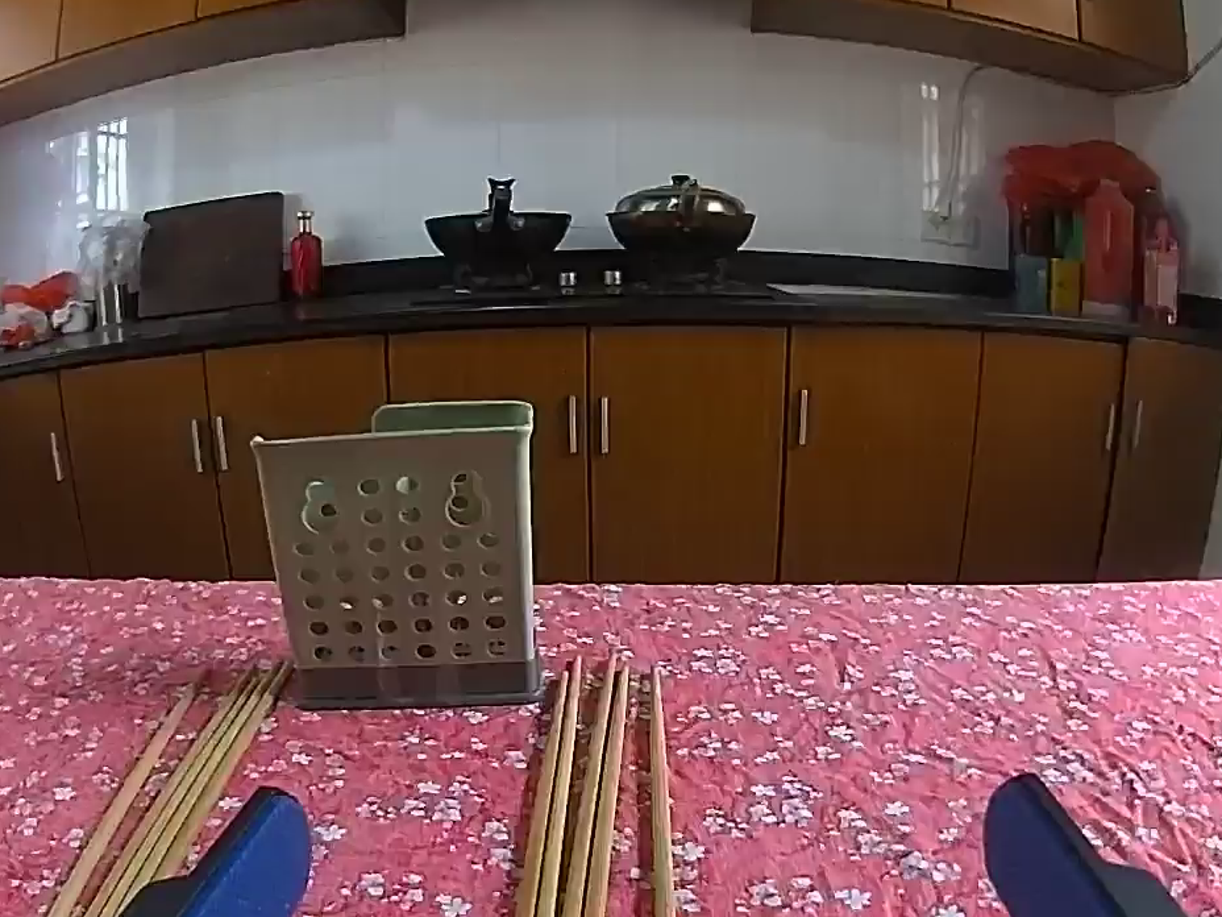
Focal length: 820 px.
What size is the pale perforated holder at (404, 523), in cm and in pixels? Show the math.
True size ≈ 15.7 cm
Edges: (391, 406), (402, 706)
Size in pixels = √((402 − 391)² + (706 − 406)²) = 300 px
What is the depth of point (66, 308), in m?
1.729
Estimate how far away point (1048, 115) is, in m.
1.907
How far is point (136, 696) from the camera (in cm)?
39.6
